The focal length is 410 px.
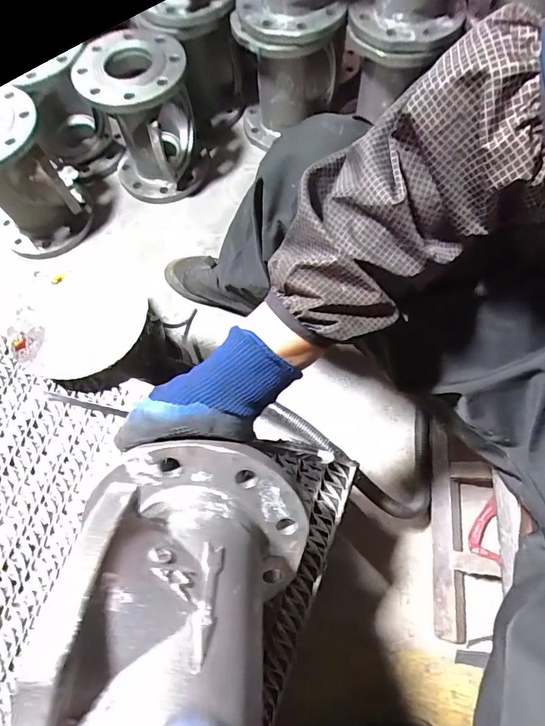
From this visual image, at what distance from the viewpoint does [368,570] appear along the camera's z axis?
600 millimetres

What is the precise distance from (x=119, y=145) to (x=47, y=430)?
696mm

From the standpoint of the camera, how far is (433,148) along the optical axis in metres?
0.22

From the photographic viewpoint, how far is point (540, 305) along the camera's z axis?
12.52 inches

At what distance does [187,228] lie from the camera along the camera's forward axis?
0.86m

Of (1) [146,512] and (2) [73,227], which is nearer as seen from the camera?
(1) [146,512]

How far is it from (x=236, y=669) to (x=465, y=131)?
1.027 ft

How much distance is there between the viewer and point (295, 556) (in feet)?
1.22

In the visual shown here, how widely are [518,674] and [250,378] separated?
10.70 inches

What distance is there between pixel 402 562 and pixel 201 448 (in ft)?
1.43

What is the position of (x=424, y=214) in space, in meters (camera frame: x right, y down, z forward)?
(0.095, -0.092, 0.258)

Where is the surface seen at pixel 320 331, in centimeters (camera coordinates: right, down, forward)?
(3.3, -2.2, 28.5)

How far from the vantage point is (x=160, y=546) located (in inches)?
10.55

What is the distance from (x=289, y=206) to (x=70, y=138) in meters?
0.80

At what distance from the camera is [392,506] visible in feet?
1.78

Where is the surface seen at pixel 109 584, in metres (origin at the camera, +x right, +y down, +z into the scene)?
(-0.089, 0.121, 0.225)

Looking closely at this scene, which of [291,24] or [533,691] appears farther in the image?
[291,24]

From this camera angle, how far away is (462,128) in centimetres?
21.2

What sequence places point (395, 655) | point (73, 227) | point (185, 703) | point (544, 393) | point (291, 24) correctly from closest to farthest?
point (185, 703) < point (544, 393) < point (395, 655) < point (291, 24) < point (73, 227)

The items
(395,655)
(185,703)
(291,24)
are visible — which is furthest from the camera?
(291,24)

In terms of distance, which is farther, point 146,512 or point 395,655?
point 395,655

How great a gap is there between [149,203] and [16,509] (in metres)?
0.64

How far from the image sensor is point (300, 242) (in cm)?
29.2
